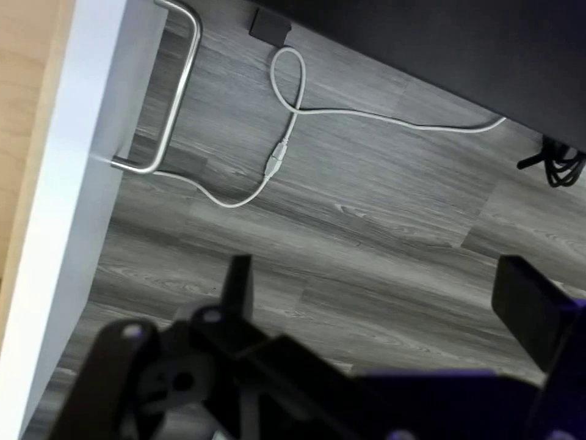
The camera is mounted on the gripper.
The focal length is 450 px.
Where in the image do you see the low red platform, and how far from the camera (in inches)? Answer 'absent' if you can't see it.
absent

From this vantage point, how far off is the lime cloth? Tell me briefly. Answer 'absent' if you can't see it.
absent

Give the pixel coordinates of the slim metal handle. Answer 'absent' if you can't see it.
column 178, row 98

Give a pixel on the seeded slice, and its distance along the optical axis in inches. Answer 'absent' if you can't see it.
absent

